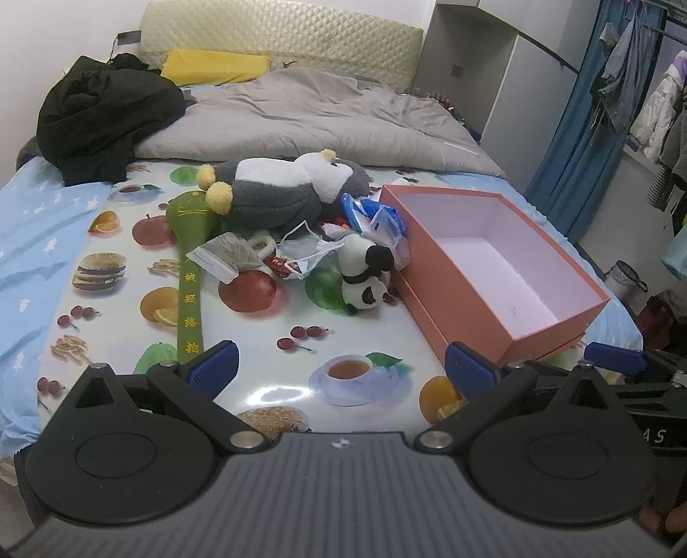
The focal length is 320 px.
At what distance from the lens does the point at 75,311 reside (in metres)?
0.330

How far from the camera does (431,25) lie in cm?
166.1

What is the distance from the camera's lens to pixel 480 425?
0.208 feet

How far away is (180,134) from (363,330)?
65.7 cm

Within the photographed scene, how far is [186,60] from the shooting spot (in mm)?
1363

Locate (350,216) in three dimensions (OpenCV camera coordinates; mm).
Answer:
(11, -78, 468)

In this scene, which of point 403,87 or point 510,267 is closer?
point 510,267

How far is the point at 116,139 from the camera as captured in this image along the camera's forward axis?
57.9 centimetres

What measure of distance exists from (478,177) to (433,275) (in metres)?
0.756

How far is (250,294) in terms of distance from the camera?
44.0cm

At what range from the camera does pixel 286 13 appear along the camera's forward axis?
145.9 centimetres

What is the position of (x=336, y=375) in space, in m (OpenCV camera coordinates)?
(-0.008, 0.126, 0.370)

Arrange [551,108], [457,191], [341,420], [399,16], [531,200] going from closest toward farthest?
[341,420] → [457,191] → [399,16] → [551,108] → [531,200]

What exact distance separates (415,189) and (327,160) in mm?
169

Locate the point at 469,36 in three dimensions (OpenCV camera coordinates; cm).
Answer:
(91.3, -168.5, 173.4)

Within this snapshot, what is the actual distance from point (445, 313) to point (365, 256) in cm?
12.8

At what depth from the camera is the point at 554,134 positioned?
78.24 inches

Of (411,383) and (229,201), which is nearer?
(411,383)

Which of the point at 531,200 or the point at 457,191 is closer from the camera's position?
the point at 457,191

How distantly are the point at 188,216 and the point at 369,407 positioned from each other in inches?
15.26

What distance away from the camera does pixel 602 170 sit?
1.664 m

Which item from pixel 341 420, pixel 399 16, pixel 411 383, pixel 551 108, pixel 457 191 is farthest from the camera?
pixel 551 108

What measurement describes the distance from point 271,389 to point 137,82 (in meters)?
0.865
